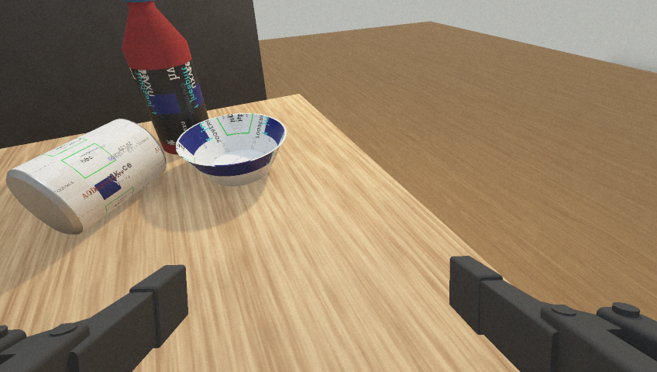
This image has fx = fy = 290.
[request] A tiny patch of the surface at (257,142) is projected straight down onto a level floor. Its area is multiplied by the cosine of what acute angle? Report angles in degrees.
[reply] 62
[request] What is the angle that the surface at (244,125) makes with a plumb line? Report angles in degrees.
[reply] 28
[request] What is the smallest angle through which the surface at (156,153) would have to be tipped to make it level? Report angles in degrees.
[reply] 81
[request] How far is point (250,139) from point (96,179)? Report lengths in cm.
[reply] 18
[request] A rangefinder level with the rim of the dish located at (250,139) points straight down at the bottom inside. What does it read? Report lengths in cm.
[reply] 4
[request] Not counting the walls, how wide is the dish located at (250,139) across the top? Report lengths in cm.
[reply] 12
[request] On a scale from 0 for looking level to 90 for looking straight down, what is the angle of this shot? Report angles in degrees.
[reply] 38
